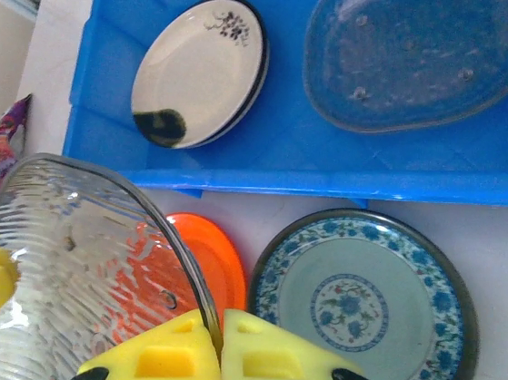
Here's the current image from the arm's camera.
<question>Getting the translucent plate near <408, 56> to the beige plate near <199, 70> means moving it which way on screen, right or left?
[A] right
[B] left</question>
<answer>[B]</answer>
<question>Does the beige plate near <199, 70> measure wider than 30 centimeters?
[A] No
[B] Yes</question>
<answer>[A]</answer>
